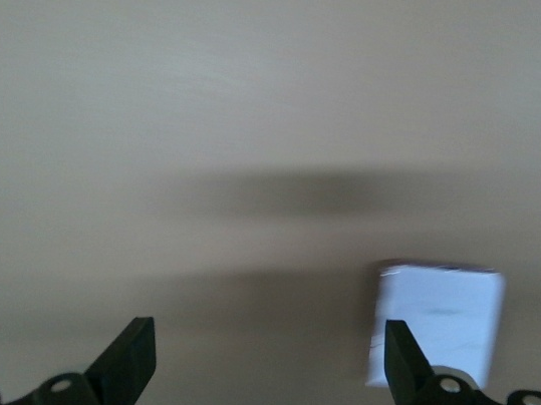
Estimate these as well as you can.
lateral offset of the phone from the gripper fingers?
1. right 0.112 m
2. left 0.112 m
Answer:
1
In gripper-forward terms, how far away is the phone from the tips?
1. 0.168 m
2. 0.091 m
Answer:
2
